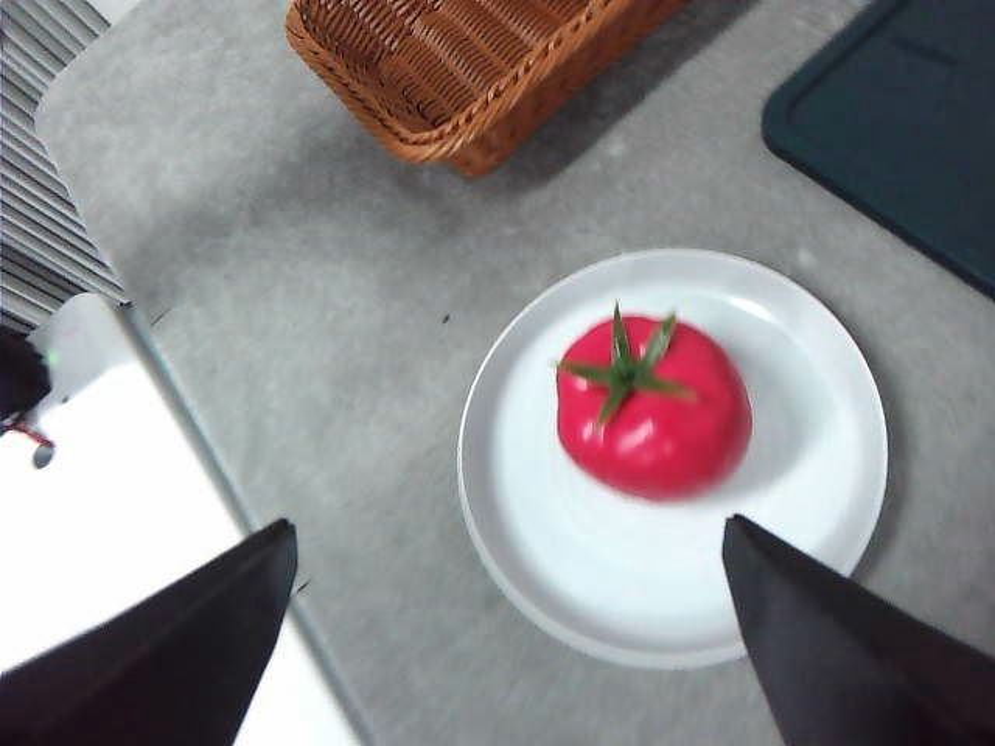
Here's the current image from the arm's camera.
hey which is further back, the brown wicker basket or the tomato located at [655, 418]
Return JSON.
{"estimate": "brown wicker basket"}
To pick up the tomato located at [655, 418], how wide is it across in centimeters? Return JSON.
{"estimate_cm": 8.1}
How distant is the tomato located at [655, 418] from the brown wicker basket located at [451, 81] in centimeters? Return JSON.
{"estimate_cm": 28.9}
